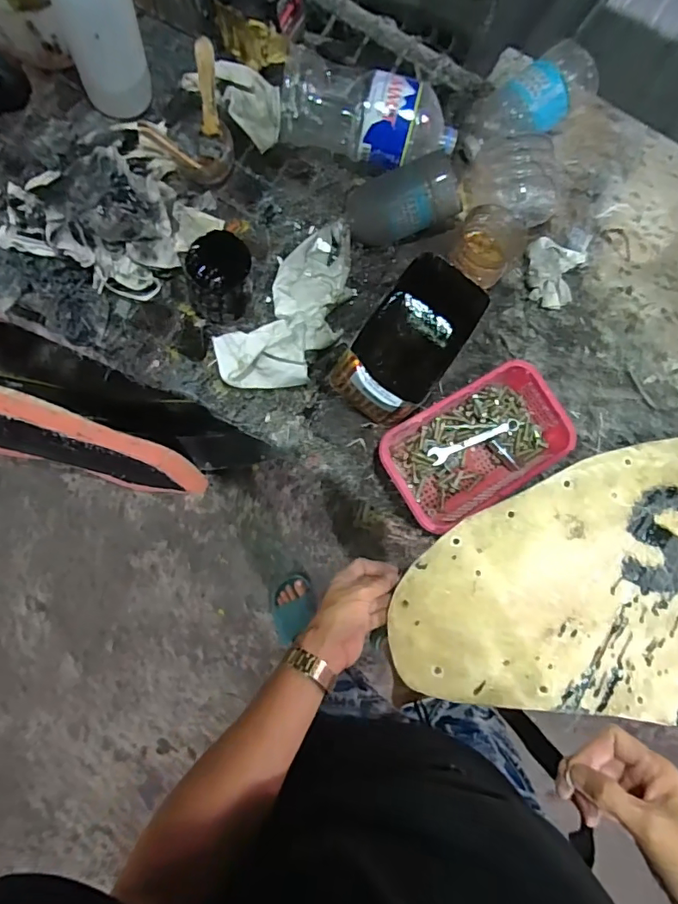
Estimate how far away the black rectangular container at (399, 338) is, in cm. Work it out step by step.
Opposite edges: (461, 272), (357, 411)
Physical size parallel to the image plane ≈ 20.3 cm
Apparent size = √((461 - 357)² + (411 - 272)²) = 174 px
Focal length ≈ 490 px
Depth = focal length · physical size / apparent size = 490 · 20.3 / 174 = 57.2 cm
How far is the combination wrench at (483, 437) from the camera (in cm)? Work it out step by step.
Opposite edges: (429, 459), (518, 420)
Physical size parallel to the image plane ≈ 11.8 cm
Apparent size = √((518 - 429)² + (459 - 420)²) = 97 px
Depth = focal length · physical size / apparent size = 490 · 11.8 / 97 = 59.6 cm
